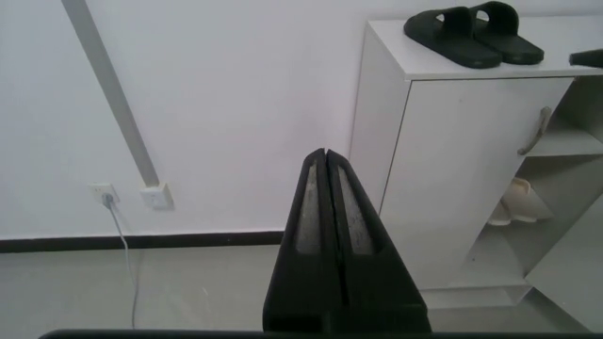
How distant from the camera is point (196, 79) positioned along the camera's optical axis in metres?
0.741

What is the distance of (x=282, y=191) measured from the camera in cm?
99.6

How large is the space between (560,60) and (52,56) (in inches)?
39.62

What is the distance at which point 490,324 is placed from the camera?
0.980 meters

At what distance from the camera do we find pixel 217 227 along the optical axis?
3.580 feet

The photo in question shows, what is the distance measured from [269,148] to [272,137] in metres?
0.036

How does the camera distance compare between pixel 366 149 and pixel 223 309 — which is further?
pixel 223 309

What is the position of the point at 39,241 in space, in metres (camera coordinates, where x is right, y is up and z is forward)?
(-0.932, -0.249, 1.081)

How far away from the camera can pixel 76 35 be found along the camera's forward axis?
0.658 meters

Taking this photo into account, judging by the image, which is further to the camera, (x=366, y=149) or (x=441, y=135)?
(x=366, y=149)

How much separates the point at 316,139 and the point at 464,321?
781 mm

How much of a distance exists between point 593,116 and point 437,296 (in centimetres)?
67.8

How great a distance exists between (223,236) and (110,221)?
384 millimetres

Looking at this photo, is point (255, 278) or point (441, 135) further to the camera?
point (255, 278)

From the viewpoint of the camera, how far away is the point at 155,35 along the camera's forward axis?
67.4cm

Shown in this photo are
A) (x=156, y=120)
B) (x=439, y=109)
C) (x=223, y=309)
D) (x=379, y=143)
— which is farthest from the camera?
(x=223, y=309)

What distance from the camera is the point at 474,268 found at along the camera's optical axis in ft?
3.127

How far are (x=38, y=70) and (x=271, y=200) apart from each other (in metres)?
0.689

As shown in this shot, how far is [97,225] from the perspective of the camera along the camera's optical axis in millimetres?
1048

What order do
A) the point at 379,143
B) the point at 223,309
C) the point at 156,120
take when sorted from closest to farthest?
the point at 379,143, the point at 156,120, the point at 223,309

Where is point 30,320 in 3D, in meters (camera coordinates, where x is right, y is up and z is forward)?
(-0.859, -0.476, 0.966)

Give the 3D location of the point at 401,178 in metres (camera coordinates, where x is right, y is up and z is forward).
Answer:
(0.195, -0.012, 0.584)

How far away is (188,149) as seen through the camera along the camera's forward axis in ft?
2.849
